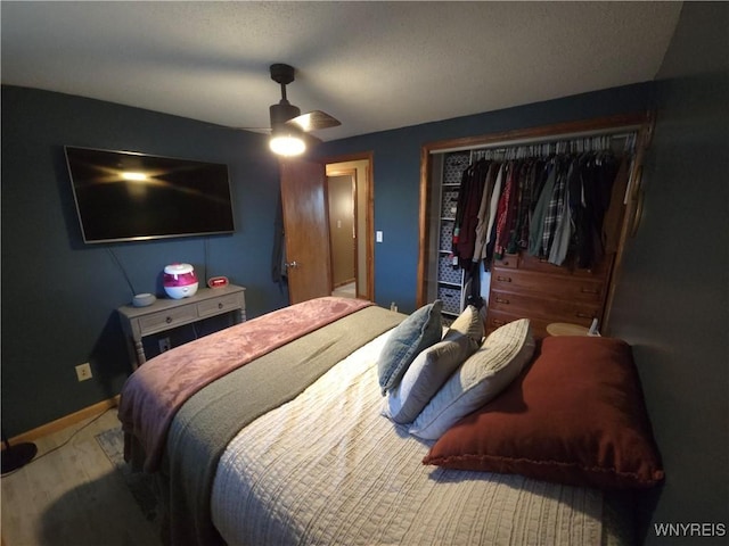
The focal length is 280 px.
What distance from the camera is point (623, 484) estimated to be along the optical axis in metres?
0.63

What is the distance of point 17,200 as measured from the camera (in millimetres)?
1698

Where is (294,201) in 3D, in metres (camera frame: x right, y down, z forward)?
(-0.74, -0.75, 3.00)

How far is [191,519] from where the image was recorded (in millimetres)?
1056

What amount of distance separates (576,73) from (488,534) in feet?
7.28

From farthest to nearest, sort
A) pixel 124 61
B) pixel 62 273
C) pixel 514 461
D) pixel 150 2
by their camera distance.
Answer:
pixel 62 273
pixel 124 61
pixel 150 2
pixel 514 461

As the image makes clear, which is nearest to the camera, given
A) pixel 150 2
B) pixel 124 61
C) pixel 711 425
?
pixel 711 425

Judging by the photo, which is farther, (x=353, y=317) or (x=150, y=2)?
(x=353, y=317)

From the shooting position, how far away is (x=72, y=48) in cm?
132

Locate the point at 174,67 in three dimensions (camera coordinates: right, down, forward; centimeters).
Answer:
(-103, -111, 153)

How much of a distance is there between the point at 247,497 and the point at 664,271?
1384 mm

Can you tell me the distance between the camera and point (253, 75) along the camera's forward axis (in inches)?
64.0

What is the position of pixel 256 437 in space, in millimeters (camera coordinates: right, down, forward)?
(-363, 555, 954)

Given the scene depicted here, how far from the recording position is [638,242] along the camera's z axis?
1.38 m

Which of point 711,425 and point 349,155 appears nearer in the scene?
point 711,425

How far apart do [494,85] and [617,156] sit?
109cm

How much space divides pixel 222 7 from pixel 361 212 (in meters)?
3.44

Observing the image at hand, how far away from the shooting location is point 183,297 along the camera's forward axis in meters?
2.29

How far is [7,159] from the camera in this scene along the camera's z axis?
1653mm

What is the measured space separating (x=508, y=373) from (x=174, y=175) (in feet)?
8.79

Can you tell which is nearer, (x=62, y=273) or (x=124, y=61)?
(x=124, y=61)

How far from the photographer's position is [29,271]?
1.76m

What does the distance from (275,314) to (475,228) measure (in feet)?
6.19
